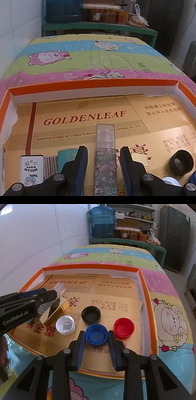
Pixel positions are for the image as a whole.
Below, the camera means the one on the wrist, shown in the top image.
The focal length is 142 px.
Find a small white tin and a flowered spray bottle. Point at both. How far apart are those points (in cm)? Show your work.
Small white tin: at (32, 168), depth ≈ 11.4 cm
Flowered spray bottle: at (105, 163), depth ≈ 12.3 cm
Difference in the image plane ≈ 6.9 cm
Depth difference = 12.3 − 11.4 = 0.9 cm
Total distance = √(difference in the image plane² + depth difference²) = √(6.9² + 0.9²) = 7.0 cm
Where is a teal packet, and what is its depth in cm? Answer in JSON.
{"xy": [67, 156], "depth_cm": 12.9}
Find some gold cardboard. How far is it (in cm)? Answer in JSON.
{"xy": [164, 140], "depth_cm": 17.2}
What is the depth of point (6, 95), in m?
0.160
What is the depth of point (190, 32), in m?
1.613
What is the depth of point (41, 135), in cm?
15.7
